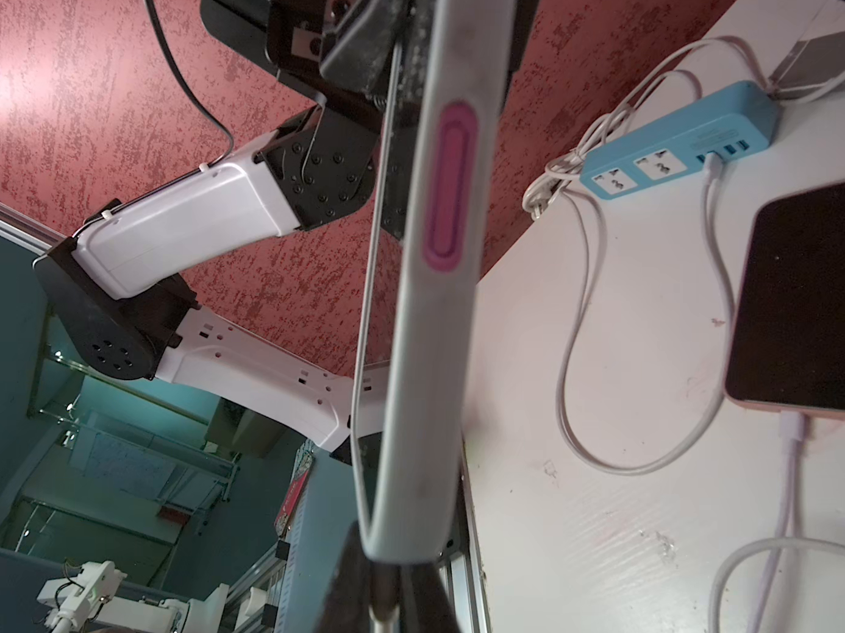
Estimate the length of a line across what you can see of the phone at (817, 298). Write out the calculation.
True span ≈ 15.1 cm
Opposite edges: (807, 413), (828, 184)
Apparent span = sqrt((828 - 807)^2 + (413 - 184)^2) = 230 px
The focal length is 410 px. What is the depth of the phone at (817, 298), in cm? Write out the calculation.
Depth = focal length * true span / apparent span = 410 * 15.1 / 230 = 26.9 cm
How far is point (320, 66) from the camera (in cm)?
15.5
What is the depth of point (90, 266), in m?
0.32
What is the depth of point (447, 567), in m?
0.44
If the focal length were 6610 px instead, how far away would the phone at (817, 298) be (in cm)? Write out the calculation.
Depth = focal length * true span / apparent span = 6610 * 15.1 / 230 = 434.0 cm
